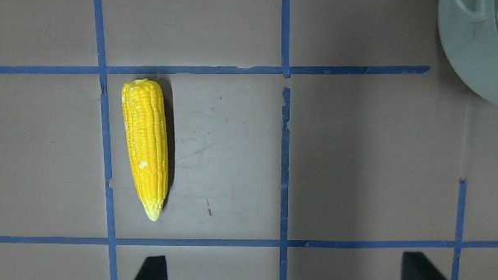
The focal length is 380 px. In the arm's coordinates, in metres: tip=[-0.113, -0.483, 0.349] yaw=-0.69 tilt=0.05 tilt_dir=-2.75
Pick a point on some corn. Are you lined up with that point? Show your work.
Corn: at (143, 103)
Going straight down, the gripper lands at: (267, 128)
Gap right in the image ≈ -0.151 m
Gap up in the image ≈ 0.038 m
Image right, in the arm's axes = (cos(yaw), sin(yaw)) = (cos(-0.69), sin(-0.69)) = (0.771, -0.637)
Image up, in the arm's axes = (-sin(yaw), cos(yaw)) = (0.637, 0.771)
Move = gap right · image right + gap up · image up = -0.151 · (0.771, -0.637) + 0.038 · (0.637, 0.771) = (-0.092, 0.125) m
Goal = tip + move = (-0.113, -0.483) + (-0.092, 0.125) = (-0.205, -0.358) m
Length of the move = √((-0.092)² + 0.125²) = 0.155 m
Lined up (within 0.02 m)? 0.155 ≥ 0.02, so no
